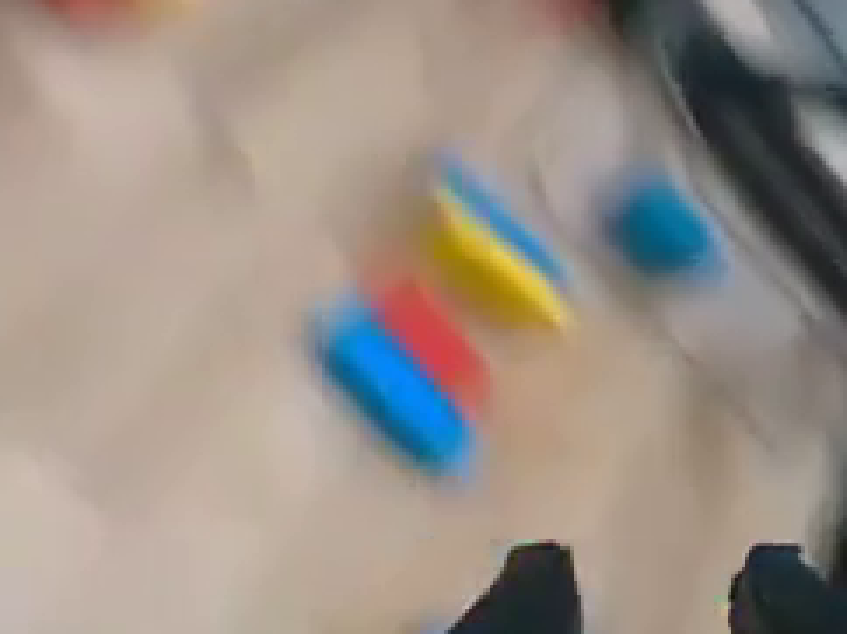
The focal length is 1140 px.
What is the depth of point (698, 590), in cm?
56.4
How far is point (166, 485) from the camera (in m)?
0.392
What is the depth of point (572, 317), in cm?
56.7
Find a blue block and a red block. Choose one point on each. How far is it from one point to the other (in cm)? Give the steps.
Blue block: at (372, 366), depth ≈ 45.2 cm
Red block: at (411, 309), depth ≈ 47.5 cm
Gap in the image plane ≈ 2.7 cm
Depth gap = 47.5 - 45.2 = 2.3 cm
Straight-line distance = √(gap in the image plane² + depth gap²) = √(2.7² + 2.3²) = 3.5 cm
